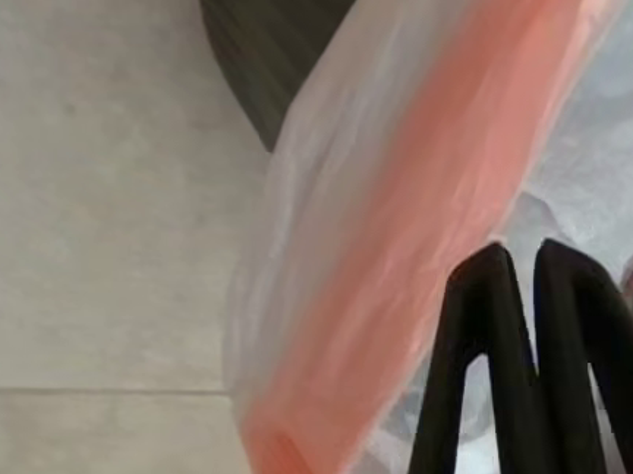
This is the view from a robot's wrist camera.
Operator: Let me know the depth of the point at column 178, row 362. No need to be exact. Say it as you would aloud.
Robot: Forty-eight centimetres
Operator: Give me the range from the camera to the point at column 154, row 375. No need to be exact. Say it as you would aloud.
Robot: Forty-eight centimetres
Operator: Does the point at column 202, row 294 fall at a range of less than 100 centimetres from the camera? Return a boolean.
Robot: True
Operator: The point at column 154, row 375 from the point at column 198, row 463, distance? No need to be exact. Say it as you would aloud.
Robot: Six centimetres
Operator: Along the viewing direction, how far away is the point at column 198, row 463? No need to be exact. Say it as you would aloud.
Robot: Fifty-one centimetres
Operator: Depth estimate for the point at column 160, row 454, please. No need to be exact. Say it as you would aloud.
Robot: Fifty centimetres
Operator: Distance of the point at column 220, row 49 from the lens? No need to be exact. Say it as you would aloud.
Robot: Forty-one centimetres
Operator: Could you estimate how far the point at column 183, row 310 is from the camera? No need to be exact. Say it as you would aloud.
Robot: Forty-seven centimetres
